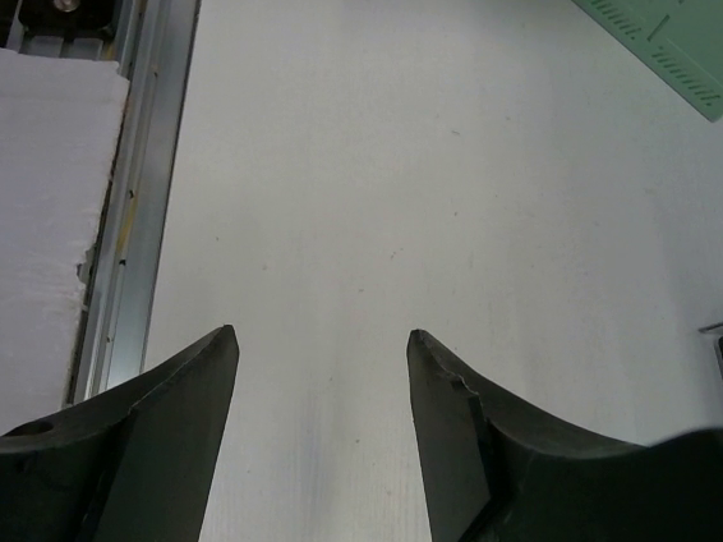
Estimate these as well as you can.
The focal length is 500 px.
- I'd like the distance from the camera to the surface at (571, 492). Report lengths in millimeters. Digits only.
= 48
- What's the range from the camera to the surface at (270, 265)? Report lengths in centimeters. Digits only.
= 33.2
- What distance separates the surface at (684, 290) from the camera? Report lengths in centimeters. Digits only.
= 35.6
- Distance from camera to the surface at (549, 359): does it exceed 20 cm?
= yes
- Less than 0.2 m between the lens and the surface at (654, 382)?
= no
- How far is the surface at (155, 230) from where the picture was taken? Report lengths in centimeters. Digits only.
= 33.7
